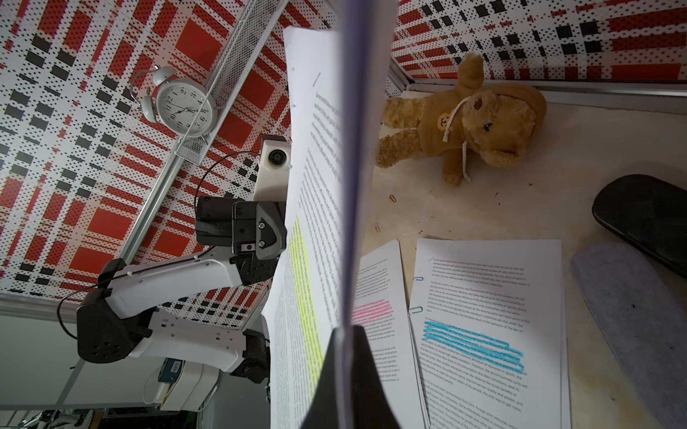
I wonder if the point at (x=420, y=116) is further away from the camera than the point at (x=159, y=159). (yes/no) no
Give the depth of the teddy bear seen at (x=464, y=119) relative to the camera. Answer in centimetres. about 40.4 centimetres
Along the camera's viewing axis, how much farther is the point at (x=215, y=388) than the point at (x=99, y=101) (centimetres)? about 33.9 centimetres
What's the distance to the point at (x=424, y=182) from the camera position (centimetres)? about 53.5 centimetres
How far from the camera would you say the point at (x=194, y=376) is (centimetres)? about 80.8 centimetres
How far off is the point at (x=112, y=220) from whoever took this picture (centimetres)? about 61.6 centimetres
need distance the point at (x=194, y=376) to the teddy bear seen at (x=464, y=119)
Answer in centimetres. about 105.2 centimetres
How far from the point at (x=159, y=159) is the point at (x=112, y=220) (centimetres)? about 19.4 centimetres
